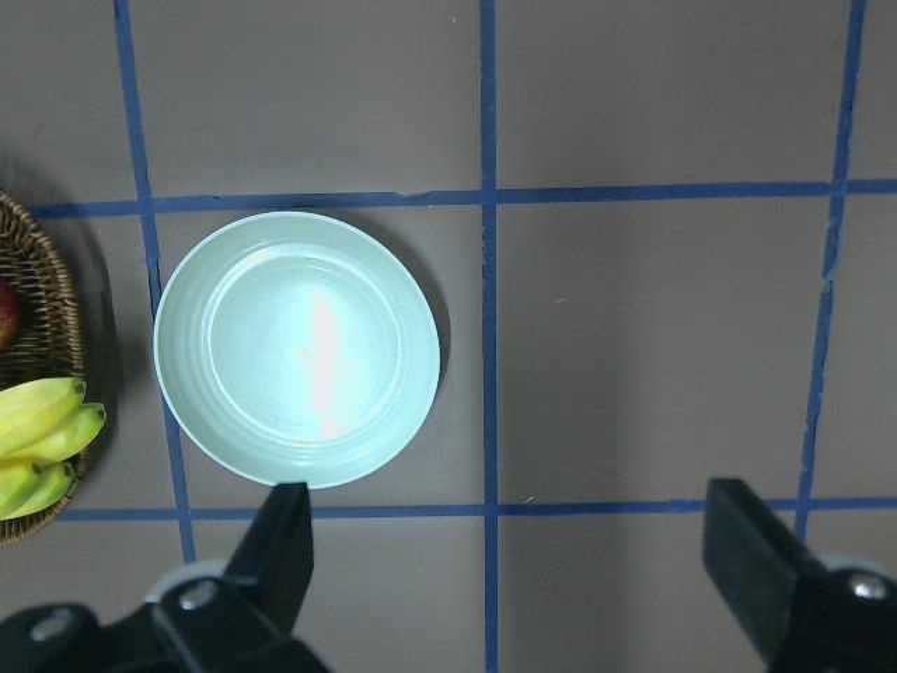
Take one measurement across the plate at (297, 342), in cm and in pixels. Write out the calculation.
Physical size ≈ 19.6 cm
Opposite edges: (154, 349), (437, 349)
Apparent size = 437 − 154 = 283 px
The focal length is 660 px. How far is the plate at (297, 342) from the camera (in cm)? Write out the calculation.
Depth = focal length × physical size / apparent size = 660 × 19.6 / 283 = 45.7 cm
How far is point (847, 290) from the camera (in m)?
0.464
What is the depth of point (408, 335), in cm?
46.1
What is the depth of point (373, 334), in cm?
46.6
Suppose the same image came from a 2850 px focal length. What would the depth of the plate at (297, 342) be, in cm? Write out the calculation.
Depth = focal length × physical size / apparent size = 2850 × 19.6 / 283 = 197.4 cm
